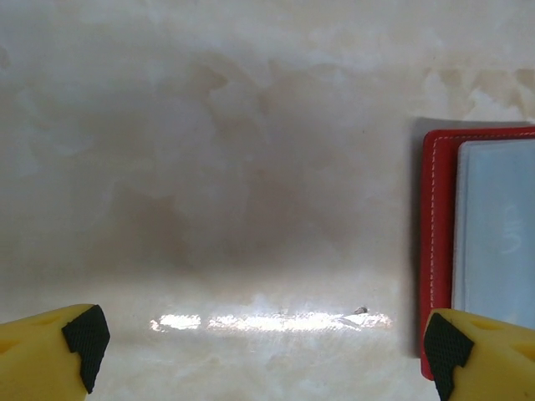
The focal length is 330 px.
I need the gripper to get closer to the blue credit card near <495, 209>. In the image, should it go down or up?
Up.
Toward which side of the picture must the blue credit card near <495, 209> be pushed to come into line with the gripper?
Left.
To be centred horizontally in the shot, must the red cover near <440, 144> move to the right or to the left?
Left.
